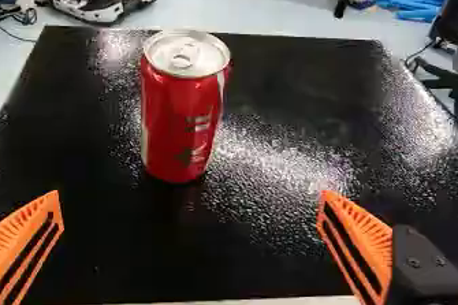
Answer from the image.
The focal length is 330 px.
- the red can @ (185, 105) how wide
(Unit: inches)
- 2.2 in
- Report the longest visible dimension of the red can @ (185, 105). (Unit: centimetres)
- 11.5 cm
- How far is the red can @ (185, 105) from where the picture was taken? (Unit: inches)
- 8.2 in
